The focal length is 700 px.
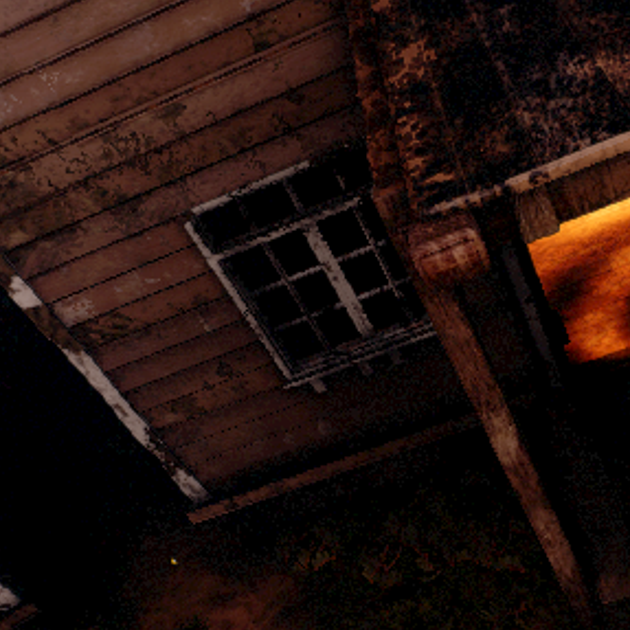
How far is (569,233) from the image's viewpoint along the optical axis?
22.6 ft

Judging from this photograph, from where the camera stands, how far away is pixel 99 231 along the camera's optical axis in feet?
16.2

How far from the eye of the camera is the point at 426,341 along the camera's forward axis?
520cm

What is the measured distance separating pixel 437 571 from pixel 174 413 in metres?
2.39

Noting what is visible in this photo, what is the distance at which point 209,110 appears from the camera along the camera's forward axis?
14.5 feet

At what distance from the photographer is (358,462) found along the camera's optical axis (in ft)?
18.9

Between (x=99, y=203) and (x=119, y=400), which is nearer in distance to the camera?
(x=99, y=203)

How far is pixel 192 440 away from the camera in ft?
19.3

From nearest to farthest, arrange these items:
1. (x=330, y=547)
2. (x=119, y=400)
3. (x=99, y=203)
(x=99, y=203)
(x=119, y=400)
(x=330, y=547)

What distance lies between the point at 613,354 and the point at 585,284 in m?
1.15

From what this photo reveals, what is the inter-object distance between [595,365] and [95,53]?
12.9 ft

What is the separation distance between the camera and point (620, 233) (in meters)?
6.47

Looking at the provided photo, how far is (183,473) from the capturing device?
19.9ft

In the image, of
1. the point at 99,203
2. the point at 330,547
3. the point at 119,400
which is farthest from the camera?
the point at 330,547

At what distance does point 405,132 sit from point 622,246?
14.8 feet

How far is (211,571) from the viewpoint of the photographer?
262 inches

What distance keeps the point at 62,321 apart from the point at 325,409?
196 cm

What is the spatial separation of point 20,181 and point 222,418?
7.12 ft

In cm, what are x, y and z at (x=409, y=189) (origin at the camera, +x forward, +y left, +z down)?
(246, -35, -44)

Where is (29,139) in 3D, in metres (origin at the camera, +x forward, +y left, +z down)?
(4.66, 1.63, -1.04)

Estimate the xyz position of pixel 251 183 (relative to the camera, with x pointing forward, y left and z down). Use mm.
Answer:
(4637, 352, -823)

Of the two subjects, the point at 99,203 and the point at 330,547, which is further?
the point at 330,547
